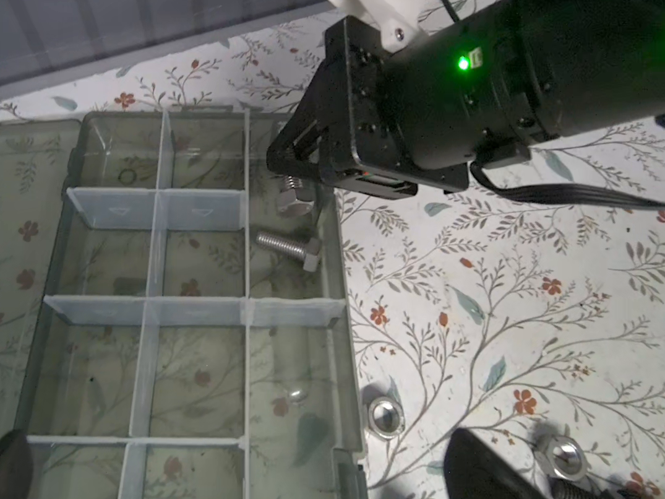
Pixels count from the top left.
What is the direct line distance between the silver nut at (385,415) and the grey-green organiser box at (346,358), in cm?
5.3 cm

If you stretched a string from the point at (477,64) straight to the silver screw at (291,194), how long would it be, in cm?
19.4 cm

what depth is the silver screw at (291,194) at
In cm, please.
34.5 cm

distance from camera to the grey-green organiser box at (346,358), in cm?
28.1 cm

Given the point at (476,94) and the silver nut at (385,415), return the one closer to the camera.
the point at (476,94)

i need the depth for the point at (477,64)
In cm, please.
17.6 cm

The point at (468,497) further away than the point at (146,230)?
nope

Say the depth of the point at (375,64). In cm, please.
20.1 cm

